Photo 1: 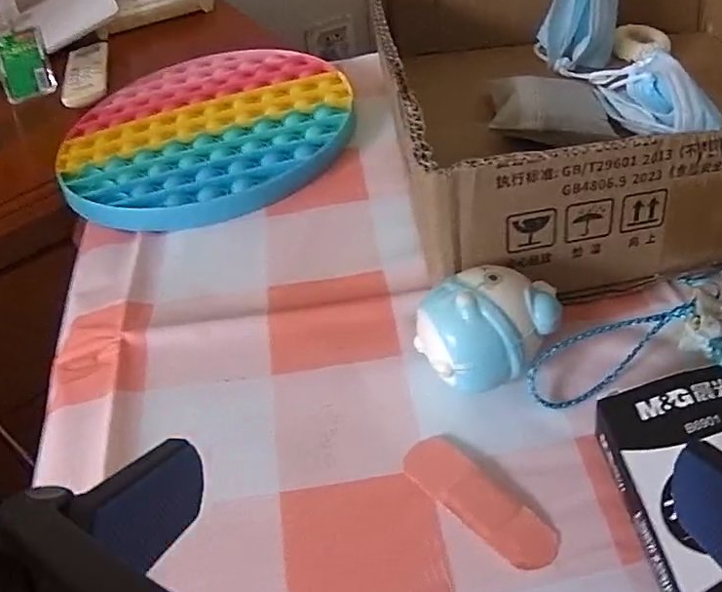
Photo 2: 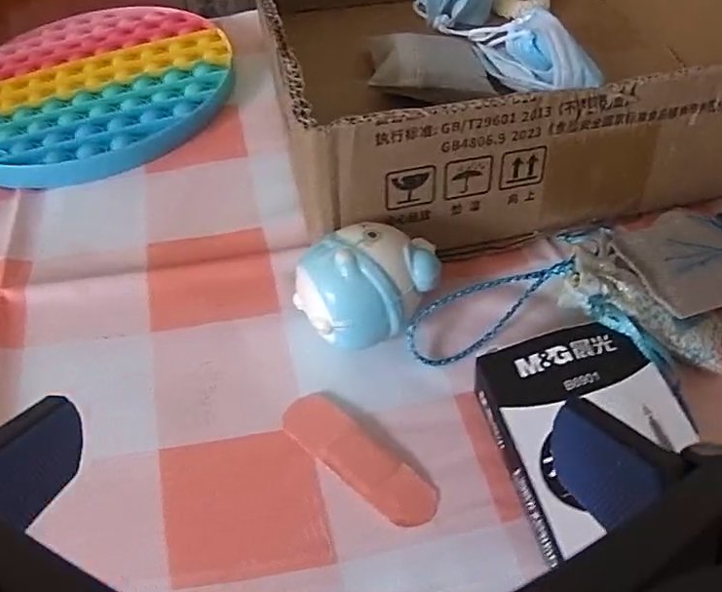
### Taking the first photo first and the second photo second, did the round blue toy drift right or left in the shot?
left

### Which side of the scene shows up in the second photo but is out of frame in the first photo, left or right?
right

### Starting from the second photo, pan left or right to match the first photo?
left

